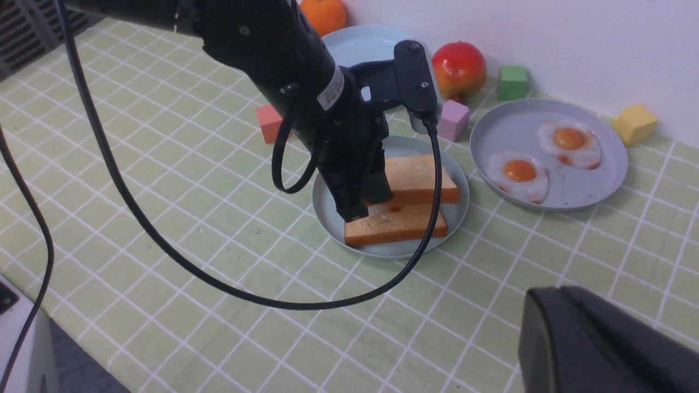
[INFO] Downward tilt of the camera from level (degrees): 51
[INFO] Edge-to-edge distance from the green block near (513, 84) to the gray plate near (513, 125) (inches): 0.7
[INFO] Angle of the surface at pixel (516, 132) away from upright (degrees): 89
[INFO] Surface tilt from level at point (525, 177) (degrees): 8
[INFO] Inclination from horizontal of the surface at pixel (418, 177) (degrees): 0
